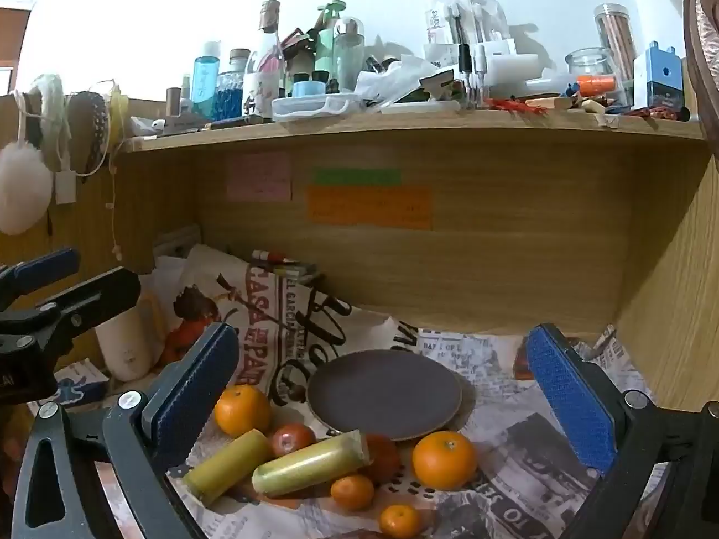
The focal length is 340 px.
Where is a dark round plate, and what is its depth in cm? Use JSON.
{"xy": [402, 396], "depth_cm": 40.9}
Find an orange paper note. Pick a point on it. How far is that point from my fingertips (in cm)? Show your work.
Where the fingertips would meet: at (385, 326), depth ≈ 12.9 cm
Orange paper note: at (406, 206), depth ≈ 51.8 cm
Ahead = object depth − fingertip depth = 51.8 − 12.9 = 38.9 cm
Right of the fingertips ≈ 3.4 cm
Down from the fingertips ≈ -7.5 cm
Straight-line distance = √(ahead² + right² + down²) = √(38.9² + 3.4² + (-7.5)²) = 39.8 cm
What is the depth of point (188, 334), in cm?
46.7
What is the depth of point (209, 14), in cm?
55.4
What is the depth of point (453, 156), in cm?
48.2
